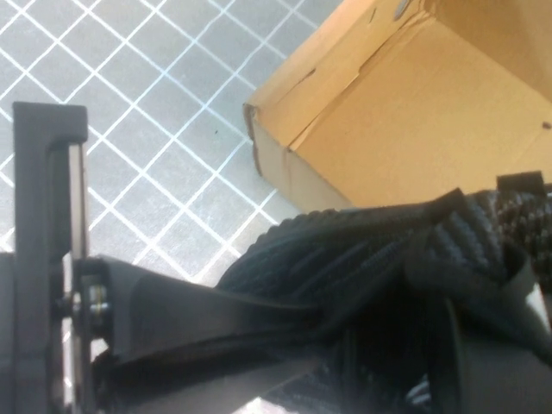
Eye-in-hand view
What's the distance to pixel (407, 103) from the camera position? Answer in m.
About 0.420 m
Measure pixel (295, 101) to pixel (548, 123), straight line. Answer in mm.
About 206 mm
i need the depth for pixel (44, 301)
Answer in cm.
About 12.2 cm
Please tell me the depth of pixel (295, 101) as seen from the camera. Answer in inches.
About 13.8 in
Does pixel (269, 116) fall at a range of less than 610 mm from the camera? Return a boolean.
True
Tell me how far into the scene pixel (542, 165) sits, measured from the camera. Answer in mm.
About 403 mm
